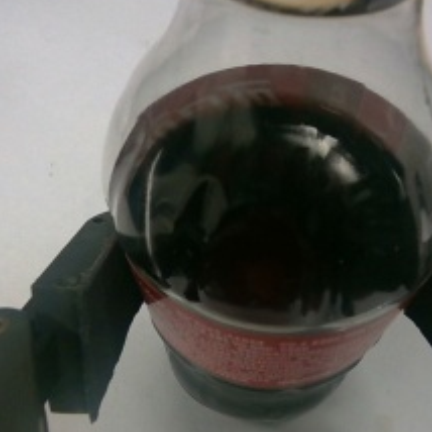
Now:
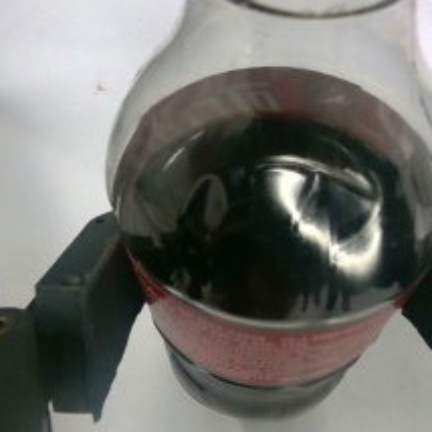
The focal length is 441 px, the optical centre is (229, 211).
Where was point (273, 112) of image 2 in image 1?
moved
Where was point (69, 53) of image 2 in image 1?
out of view
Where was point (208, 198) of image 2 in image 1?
moved
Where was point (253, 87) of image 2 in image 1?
moved
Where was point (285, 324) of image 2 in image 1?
moved
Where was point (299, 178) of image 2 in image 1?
moved
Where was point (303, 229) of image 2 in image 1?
moved
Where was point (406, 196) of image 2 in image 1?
on the gripper
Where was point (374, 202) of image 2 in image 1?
moved
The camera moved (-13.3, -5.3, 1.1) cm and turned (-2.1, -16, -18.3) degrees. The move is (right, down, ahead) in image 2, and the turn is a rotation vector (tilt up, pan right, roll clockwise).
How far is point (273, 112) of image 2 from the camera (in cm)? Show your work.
In image 1: it moved, so can't triangulate
Depth ≈ 6.6 cm
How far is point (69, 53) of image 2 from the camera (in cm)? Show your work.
In image 1: out of view, so can't triangulate
Depth ≈ 30.1 cm
